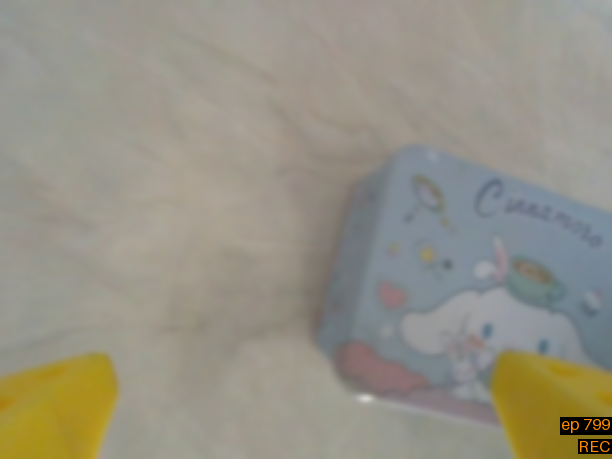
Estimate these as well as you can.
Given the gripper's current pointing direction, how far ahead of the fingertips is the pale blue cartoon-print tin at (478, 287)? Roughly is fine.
4 in or so.
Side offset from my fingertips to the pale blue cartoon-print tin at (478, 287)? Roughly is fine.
My estimate is 4 in to the right.
